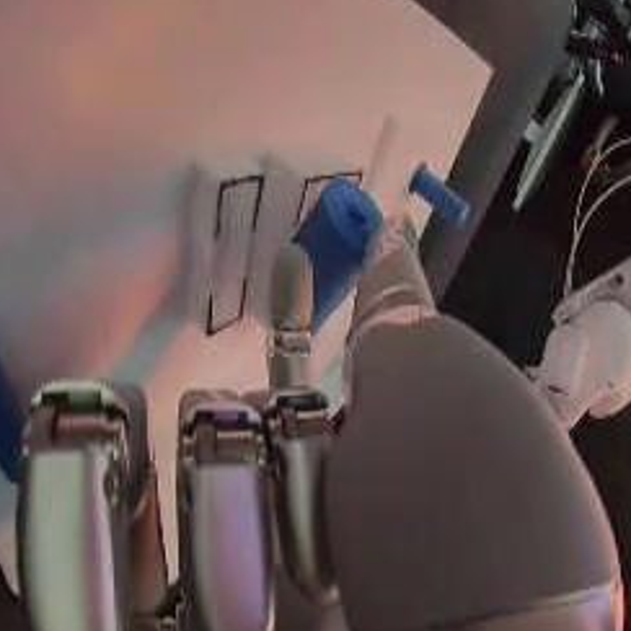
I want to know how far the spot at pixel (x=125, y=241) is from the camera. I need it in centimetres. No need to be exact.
10 cm
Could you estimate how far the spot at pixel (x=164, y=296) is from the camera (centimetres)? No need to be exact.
13 cm
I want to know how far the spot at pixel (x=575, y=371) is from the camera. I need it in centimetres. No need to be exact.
26 cm
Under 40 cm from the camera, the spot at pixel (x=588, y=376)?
yes
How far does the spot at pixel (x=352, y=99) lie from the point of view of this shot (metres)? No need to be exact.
0.15 m
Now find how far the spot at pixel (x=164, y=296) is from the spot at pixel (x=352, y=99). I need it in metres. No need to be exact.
0.11 m
